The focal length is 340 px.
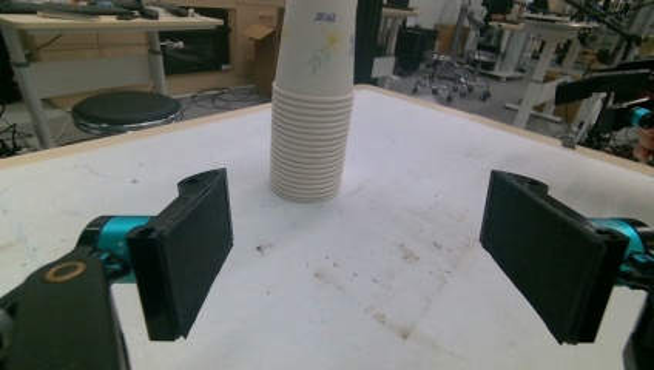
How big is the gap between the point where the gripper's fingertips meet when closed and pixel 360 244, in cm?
16.6

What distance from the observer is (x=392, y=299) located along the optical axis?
0.226 metres

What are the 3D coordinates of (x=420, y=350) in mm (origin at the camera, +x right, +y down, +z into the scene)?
(55, 98, 195)

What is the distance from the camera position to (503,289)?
24.6 cm

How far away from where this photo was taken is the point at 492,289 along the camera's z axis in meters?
0.244

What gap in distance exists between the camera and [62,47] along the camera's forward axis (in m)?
1.630

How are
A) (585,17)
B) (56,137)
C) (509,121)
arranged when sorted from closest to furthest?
(585,17) → (56,137) → (509,121)

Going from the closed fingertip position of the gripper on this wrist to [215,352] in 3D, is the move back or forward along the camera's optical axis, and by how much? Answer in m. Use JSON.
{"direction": "forward", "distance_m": 0.068}

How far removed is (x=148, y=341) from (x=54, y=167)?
24.4cm

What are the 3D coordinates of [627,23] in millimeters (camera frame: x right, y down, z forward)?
(1251, -671, 1390)

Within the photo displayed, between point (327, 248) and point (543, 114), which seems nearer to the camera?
point (327, 248)

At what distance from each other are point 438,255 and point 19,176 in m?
0.381

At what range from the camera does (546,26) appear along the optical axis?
4.470 ft

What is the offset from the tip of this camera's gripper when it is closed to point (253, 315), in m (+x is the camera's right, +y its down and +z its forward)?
(-0.055, 0.073, 0.091)

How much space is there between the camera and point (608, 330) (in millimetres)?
223

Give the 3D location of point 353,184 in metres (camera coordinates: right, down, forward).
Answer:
(0.028, 0.000, 0.357)

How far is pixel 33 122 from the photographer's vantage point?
4.644 ft

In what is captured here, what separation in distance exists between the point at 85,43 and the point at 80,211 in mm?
1893

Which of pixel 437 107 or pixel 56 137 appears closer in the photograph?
pixel 437 107

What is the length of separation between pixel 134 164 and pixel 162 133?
8.3 centimetres

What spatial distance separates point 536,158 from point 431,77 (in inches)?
138.11

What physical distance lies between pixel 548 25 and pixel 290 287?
1623mm

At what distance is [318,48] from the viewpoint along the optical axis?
25.3cm

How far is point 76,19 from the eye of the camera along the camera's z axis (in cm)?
113.1

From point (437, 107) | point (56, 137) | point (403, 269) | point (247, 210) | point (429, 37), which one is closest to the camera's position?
point (403, 269)

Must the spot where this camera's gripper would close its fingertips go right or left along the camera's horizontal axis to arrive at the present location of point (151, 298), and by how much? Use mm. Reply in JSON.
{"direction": "left", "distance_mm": 44}

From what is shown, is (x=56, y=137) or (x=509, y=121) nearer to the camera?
(x=56, y=137)
